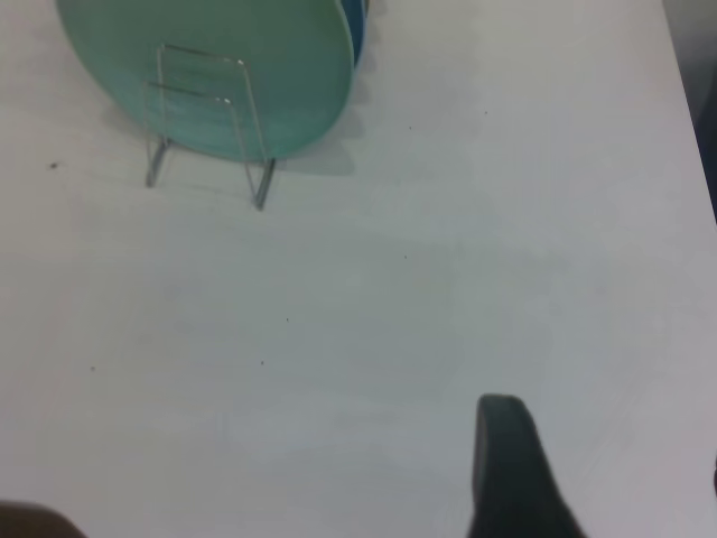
The image puts the point at (444, 424) at a depth of forty-four centimetres.
The distance from the camera to the point at (56, 473) is forty-one centimetres.
The point at (259, 413) appears at a camera distance of forty-three centimetres.
Straight-line distance, the point at (129, 434) to the point at (624, 421): thirty-two centimetres.
The point at (294, 427) lies at roughly forty-three centimetres from the camera.
The estimated distance from the point at (472, 150) to the point at (56, 473) is thirty-eight centimetres.
In camera coordinates, the point at (624, 421) has a depth of forty-five centimetres.
Depth comparison of the point at (129, 434) and the point at (472, 150): the farther is the point at (472, 150).
